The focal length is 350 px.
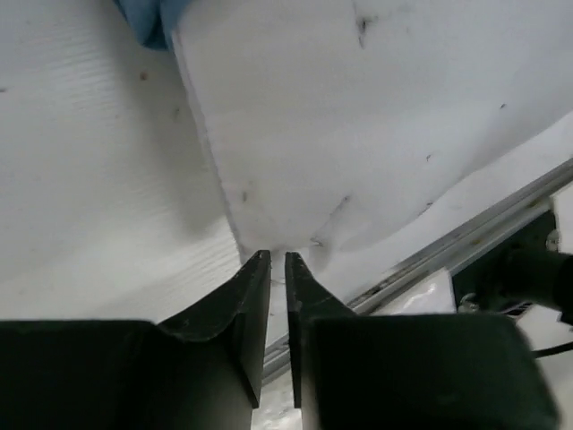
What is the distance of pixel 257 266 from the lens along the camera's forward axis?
12.5 cm

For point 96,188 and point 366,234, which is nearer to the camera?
point 96,188

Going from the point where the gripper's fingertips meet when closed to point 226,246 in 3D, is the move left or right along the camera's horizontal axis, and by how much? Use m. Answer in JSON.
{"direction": "left", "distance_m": 0.037}

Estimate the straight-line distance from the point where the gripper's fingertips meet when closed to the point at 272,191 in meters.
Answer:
0.094

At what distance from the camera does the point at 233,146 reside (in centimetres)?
21.3

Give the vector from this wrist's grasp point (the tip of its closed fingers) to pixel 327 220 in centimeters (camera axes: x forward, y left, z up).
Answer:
(12.6, -3.6, 1.4)

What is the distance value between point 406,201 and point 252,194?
161 mm

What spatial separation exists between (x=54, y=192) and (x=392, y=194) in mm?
250

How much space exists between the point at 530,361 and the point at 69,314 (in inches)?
9.11

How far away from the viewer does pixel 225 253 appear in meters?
0.243

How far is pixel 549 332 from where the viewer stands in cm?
46.8

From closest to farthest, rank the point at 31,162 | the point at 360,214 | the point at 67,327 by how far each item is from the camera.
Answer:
the point at 67,327 → the point at 31,162 → the point at 360,214

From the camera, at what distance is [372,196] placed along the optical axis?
0.978 ft

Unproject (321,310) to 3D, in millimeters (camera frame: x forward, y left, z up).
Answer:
(84, -8, -22)

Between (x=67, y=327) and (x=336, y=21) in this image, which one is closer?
(x=67, y=327)

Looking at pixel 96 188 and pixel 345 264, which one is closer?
pixel 96 188

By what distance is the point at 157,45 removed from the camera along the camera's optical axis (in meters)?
0.179

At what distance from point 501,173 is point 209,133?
339 mm

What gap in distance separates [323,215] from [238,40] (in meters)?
0.136

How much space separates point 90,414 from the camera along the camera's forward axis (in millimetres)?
29

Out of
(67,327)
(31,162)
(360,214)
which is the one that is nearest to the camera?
(67,327)

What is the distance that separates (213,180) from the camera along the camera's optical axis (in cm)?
23.3

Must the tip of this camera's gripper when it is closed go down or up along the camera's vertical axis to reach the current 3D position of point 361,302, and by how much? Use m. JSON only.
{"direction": "down", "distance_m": 0.058}

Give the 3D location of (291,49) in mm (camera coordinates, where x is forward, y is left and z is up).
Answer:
(210, -2, 101)

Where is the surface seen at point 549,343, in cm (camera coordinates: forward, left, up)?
(47.0, -35.2, -17.0)

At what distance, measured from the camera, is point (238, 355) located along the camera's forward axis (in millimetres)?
77

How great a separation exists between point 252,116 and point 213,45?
44 mm
